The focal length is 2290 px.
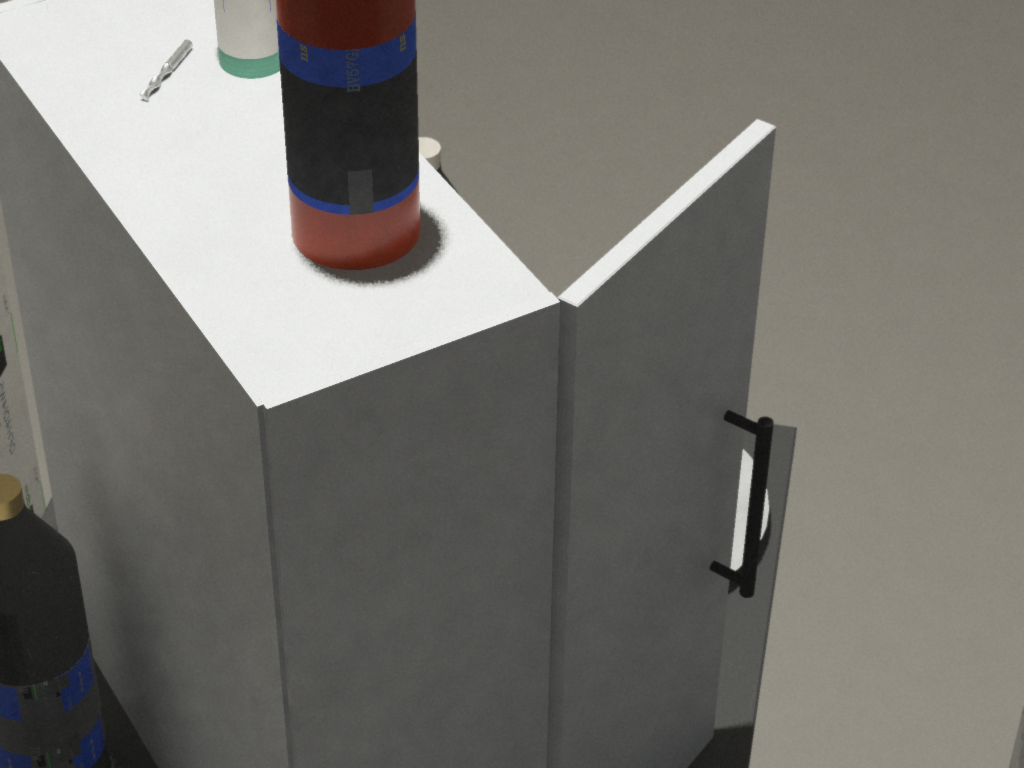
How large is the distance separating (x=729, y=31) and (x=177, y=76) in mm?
2821

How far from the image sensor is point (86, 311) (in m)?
1.501

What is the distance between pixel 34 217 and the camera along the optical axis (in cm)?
154.2

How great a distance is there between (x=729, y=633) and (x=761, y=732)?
3.515 feet

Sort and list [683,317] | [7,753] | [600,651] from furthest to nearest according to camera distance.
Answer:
[7,753]
[600,651]
[683,317]

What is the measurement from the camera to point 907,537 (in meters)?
3.211

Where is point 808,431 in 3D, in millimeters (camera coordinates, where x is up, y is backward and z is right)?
(-70, -3374, 437)

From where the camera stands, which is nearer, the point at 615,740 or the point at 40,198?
the point at 40,198

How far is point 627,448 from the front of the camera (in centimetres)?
144.0

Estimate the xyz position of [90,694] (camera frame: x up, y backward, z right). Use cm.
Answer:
(-23.2, -170.9, -31.5)

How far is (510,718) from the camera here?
1.515 meters

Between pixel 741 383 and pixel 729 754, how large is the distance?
388 mm

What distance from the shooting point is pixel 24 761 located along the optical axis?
1.713 meters

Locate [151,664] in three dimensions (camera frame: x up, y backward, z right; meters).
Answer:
(-0.207, -1.690, -0.266)

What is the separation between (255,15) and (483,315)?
281 mm

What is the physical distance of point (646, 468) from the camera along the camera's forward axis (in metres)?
1.479

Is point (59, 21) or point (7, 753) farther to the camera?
point (7, 753)

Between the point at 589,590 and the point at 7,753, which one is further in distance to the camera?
the point at 7,753

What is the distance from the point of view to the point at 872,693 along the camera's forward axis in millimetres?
2995

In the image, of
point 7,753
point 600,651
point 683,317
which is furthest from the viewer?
point 7,753

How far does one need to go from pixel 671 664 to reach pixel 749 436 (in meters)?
0.460

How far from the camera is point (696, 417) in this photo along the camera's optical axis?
4.975ft

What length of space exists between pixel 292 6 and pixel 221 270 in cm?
17.8
